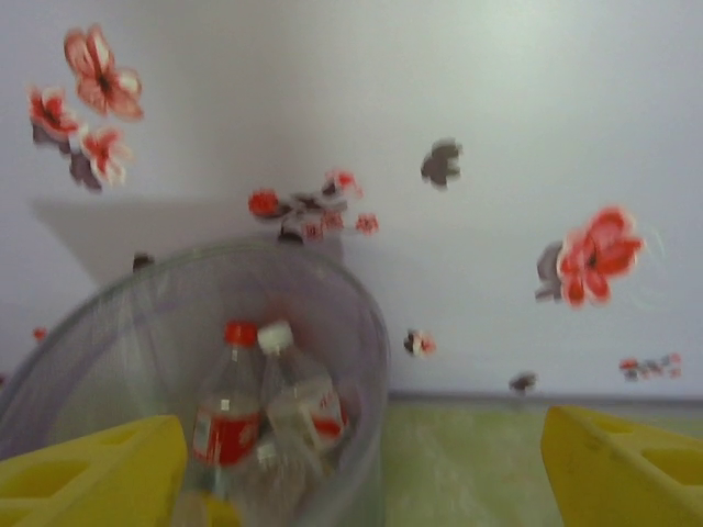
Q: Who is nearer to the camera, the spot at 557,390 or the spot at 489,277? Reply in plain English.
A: the spot at 489,277
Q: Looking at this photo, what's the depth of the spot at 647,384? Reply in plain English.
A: Looks like 50.7 cm.
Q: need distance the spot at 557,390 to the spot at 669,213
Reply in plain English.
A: That's roughly 26.6 cm.
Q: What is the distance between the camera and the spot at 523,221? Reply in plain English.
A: Looks like 37.9 cm.
